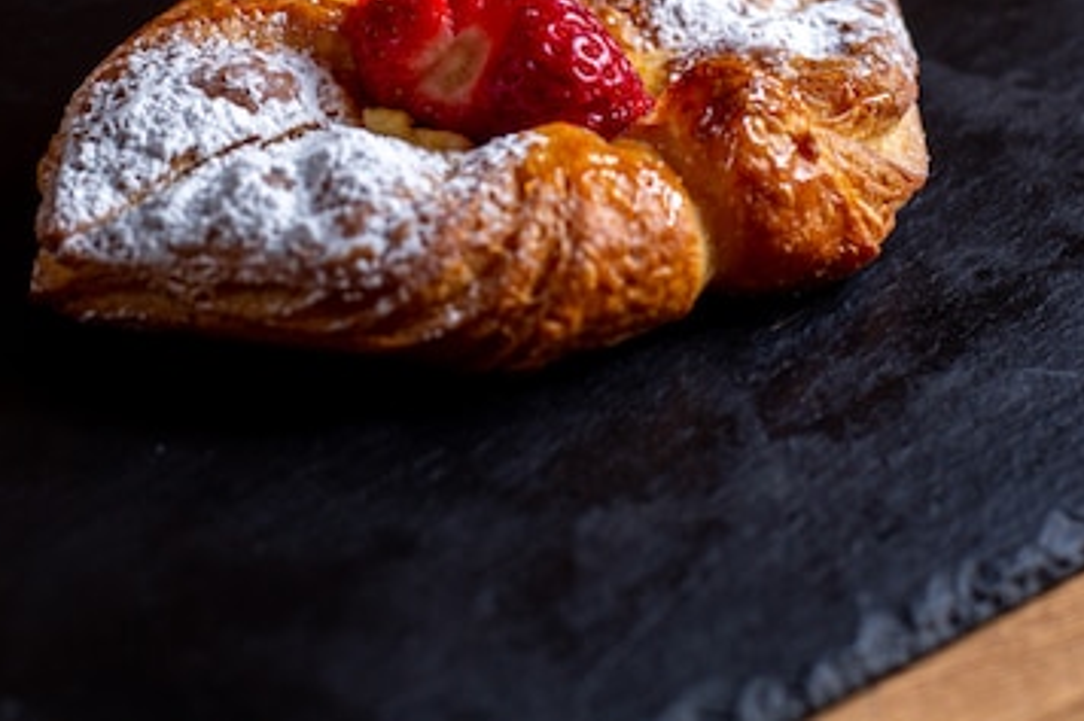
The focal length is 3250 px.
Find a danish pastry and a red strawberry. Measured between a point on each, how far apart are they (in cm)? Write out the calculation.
Danish pastry: at (482, 144), depth ≈ 42.7 cm
Red strawberry: at (488, 50), depth ≈ 42.8 cm
Offset in the image plane ≈ 1.2 cm
Depth offset = 42.8 − 42.7 = 0.1 cm
Distance = √(offset in the image plane² + depth offset²) = √(1.2² + 0.1²) = 1.2 cm
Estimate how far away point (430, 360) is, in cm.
41.1
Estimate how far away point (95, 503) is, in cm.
39.3
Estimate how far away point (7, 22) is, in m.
0.503
